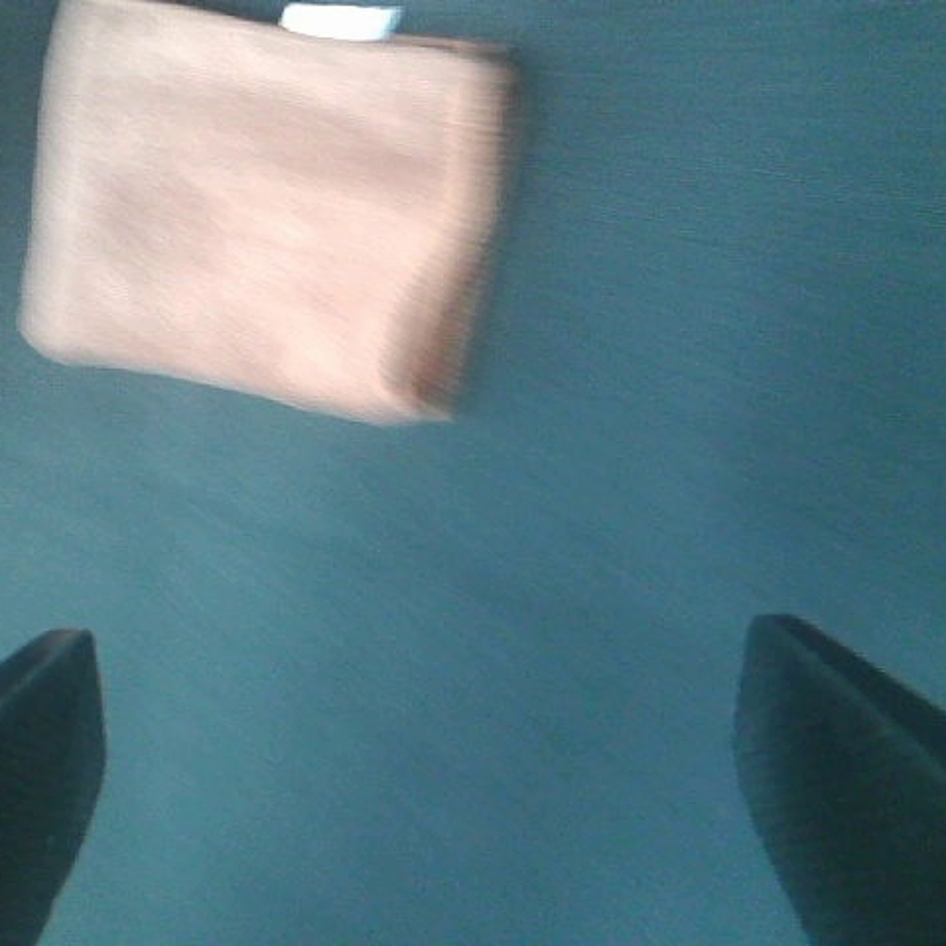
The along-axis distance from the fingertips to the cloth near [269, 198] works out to 28.5 cm.
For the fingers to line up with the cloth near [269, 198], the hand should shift 4.9 cm left.
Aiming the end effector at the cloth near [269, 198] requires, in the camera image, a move up.
